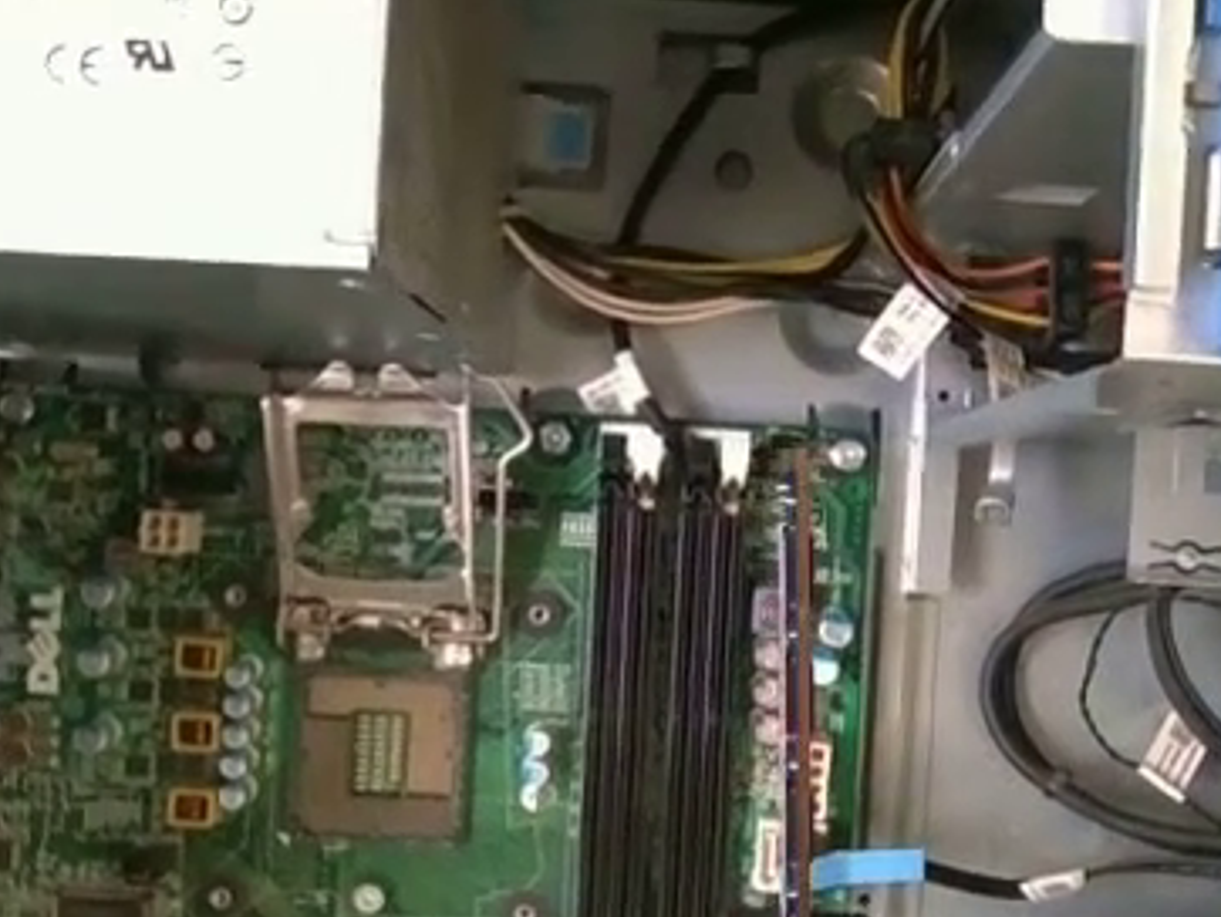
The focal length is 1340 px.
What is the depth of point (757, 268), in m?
0.328
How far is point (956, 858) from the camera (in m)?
0.346
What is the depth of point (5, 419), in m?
0.323
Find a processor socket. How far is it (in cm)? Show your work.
Position in the image: (376, 696)
Edge pixels: (302, 751), (468, 757)
Size in pixels = sqrt((468 - 302)^2 + (757 - 751)^2) = 166 px
Physical size ≈ 4.0 cm
Distance from the camera = focal length * physical size / size in pixels = 1340 * 4.0 / 166 = 32.3 cm
